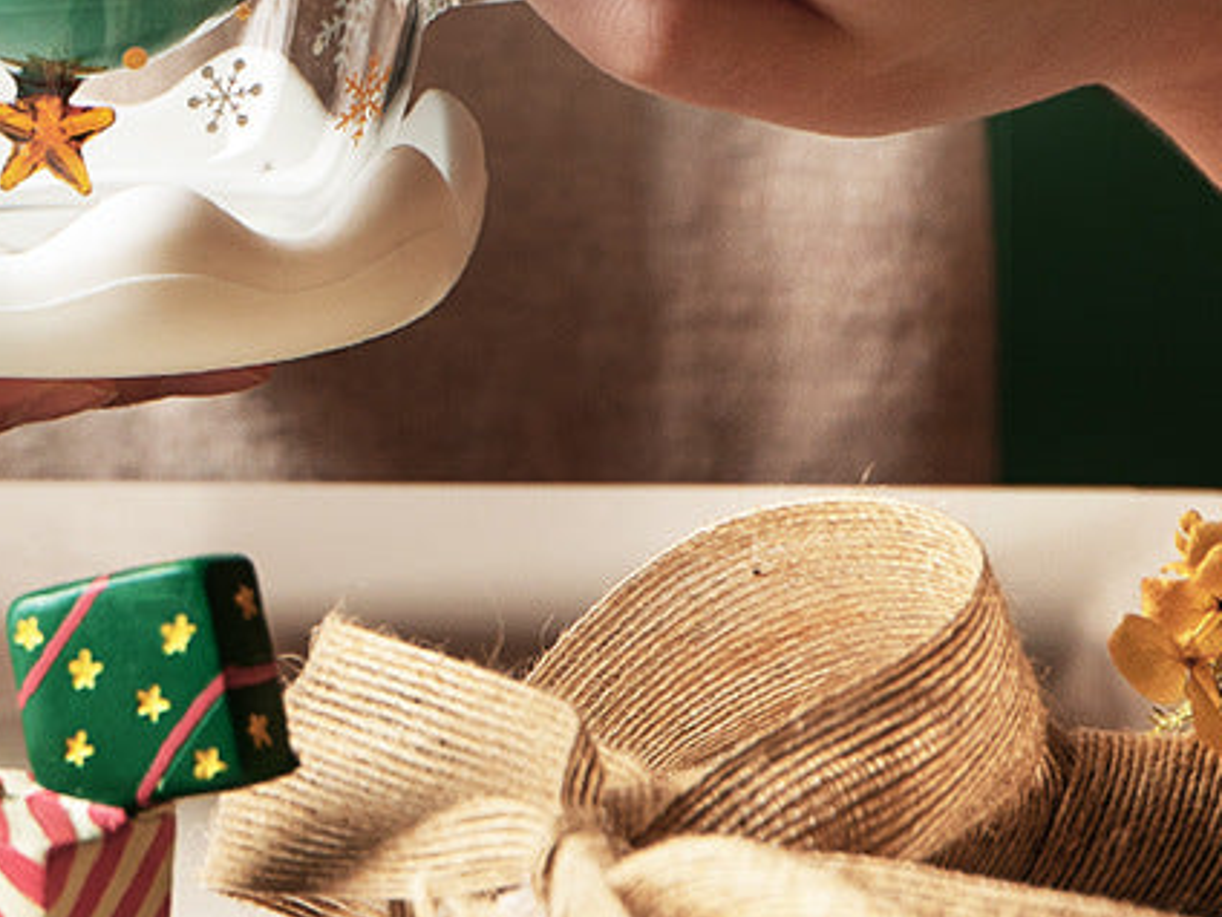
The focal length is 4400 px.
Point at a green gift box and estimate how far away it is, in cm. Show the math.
Pixel: (151, 681)
Endpoints: (15, 673), (283, 690)
Apparent span = sqrt((283 - 15)^2 + (690 - 673)^2) = 269 px
Physical span ≈ 2.7 cm
Depth = focal length * physical span / apparent span = 4400 * 2.7 / 269 = 44.2 cm
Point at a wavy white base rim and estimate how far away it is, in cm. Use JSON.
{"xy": [79, 269], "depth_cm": 52.5}
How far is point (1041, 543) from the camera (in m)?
0.602
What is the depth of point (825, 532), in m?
0.523
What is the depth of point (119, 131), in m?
0.557
